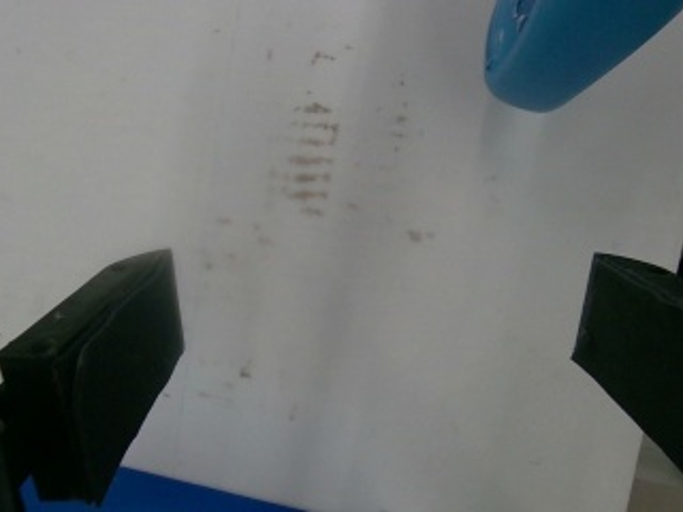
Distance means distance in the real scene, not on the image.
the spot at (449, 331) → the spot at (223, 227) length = 16.3 centimeters
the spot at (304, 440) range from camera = 30.7 centimeters
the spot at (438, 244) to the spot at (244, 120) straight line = 15.0 centimeters
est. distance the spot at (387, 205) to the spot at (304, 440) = 16.4 centimeters
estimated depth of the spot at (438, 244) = 29.7 centimeters
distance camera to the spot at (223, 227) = 30.7 centimeters
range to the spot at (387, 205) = 29.9 centimeters
